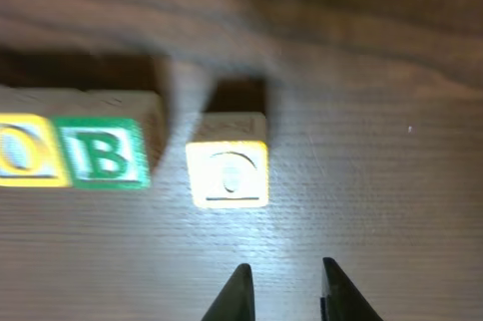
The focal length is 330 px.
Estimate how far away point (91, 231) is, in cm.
17.5
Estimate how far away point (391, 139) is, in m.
0.155
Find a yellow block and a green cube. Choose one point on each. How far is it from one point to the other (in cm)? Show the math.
Yellow block: at (12, 142), depth ≈ 11.5 cm
Green cube: at (103, 141), depth ≈ 11.6 cm
Offset across the image ≈ 3.2 cm
Depth offset = 11.6 - 11.5 = 0.1 cm
Distance = √(offset across the image² + depth offset²) = √(3.2² + 0.1²) = 3.2 cm
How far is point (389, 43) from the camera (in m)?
0.133
